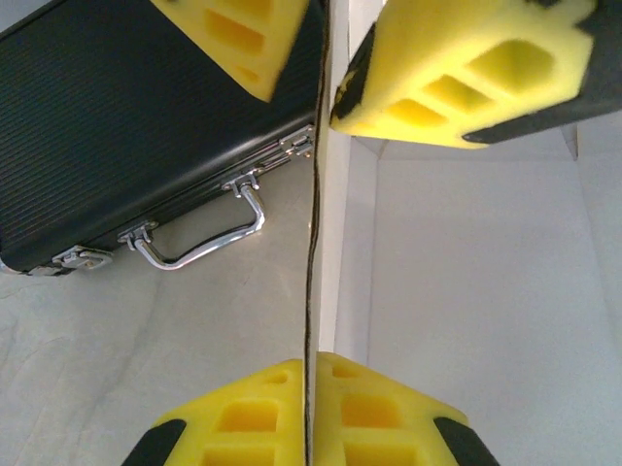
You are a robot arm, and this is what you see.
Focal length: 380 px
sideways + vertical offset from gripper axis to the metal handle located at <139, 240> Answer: 12.7 cm to the left / 5.9 cm down
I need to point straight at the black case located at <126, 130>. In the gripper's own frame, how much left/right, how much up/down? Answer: 12.7 cm to the left / 2.1 cm up
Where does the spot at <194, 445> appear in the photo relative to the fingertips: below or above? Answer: below
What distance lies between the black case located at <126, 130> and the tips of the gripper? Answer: 24.3 cm
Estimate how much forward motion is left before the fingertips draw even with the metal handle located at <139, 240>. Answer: 19.2 cm
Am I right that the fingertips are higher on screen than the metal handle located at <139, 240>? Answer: no
